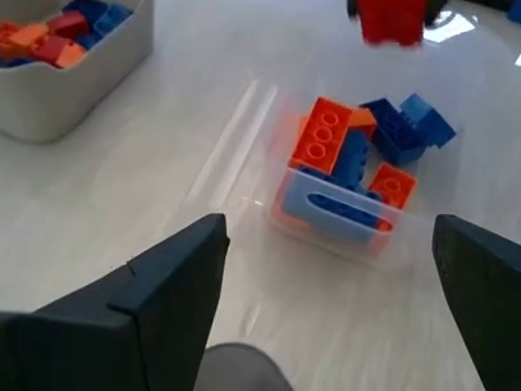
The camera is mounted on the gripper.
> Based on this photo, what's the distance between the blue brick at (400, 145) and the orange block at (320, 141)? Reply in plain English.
Straight-line distance, the blue brick at (400, 145) to the orange block at (320, 141): 8.4 cm.
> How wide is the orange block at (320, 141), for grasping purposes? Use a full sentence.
The span of the orange block at (320, 141) from edge to edge is 3.2 cm.
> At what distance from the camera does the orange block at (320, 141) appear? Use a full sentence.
The orange block at (320, 141) has a depth from the camera of 31.2 cm.
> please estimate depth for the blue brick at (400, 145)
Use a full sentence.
The blue brick at (400, 145) has a depth from the camera of 35.5 cm.
